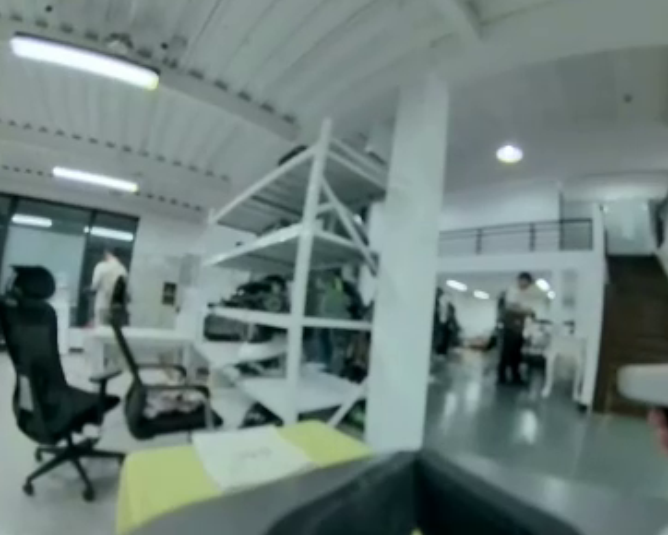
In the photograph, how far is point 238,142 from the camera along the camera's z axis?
3.35 metres

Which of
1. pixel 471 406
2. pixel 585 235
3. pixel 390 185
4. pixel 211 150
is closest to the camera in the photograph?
pixel 390 185

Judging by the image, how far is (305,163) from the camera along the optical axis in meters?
1.56

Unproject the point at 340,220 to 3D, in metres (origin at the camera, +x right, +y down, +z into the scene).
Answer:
(0.031, -0.256, 1.543)

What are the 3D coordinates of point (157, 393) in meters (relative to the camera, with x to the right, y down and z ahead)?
(-0.990, 0.631, 1.372)

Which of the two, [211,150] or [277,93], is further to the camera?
[211,150]

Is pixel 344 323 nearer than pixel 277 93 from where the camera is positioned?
Yes

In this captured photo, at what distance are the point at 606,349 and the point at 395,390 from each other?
7.704 feet

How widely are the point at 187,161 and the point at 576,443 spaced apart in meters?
5.31

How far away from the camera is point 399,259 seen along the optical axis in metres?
1.40

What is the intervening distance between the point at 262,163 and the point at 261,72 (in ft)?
5.39

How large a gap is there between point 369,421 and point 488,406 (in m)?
1.47

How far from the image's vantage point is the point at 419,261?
140.4cm

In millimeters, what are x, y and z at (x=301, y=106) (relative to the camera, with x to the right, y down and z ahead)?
(-353, -1509, 2566)

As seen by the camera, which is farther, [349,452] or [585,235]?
[585,235]

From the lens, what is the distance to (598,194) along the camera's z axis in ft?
15.43

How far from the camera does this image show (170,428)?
1238mm

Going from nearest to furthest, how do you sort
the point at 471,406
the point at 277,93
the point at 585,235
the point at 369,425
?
the point at 369,425
the point at 471,406
the point at 277,93
the point at 585,235

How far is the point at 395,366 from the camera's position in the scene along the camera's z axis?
1280mm

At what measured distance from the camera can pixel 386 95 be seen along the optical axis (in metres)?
1.99

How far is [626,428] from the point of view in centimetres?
122.0

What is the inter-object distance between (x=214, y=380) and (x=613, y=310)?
4355mm

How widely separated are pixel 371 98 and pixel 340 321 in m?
1.75
